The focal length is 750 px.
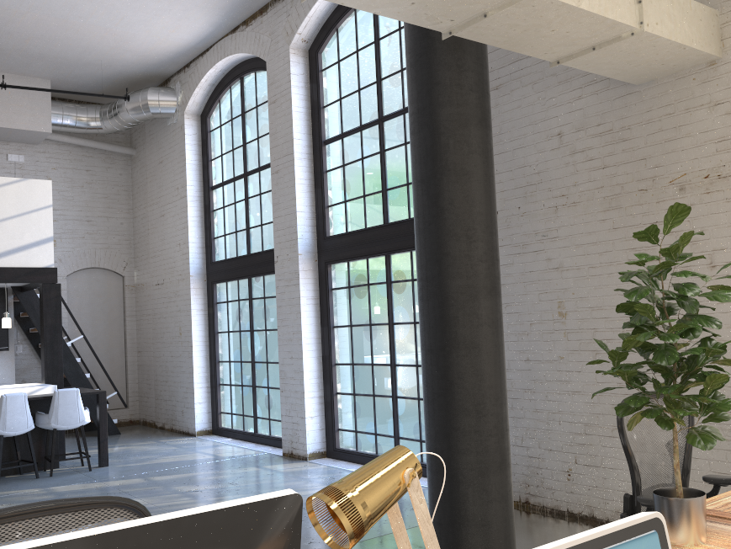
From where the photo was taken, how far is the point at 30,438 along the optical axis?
8.13m

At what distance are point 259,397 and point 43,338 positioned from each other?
9.11 ft

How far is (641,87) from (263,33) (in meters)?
5.46

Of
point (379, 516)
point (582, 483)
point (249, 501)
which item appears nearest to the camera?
point (249, 501)

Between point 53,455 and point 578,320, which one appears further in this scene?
point 53,455

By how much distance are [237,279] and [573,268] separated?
590 cm

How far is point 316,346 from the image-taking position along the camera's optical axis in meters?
8.55

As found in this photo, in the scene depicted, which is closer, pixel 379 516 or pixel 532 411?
pixel 379 516

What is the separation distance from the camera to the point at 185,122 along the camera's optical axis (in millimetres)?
11094

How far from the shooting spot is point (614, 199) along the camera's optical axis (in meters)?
5.15

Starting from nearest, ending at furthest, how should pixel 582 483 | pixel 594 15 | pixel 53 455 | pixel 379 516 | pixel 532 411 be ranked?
1. pixel 379 516
2. pixel 594 15
3. pixel 582 483
4. pixel 532 411
5. pixel 53 455

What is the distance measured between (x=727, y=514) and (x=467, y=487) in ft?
6.40

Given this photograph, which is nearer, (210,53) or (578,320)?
(578,320)

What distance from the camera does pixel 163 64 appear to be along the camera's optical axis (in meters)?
11.0

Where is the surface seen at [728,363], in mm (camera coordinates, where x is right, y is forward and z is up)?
(1146, 2331, -280)

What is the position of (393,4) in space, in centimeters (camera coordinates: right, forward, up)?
(13, 358, 129)

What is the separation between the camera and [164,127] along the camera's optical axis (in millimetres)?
11712

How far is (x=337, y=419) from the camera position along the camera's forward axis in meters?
8.42

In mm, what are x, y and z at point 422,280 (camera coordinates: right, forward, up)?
(355, 4619, -39)

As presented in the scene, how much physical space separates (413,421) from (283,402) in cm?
202

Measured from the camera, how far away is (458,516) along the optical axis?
439 cm

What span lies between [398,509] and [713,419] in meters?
1.23

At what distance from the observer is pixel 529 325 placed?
18.9ft
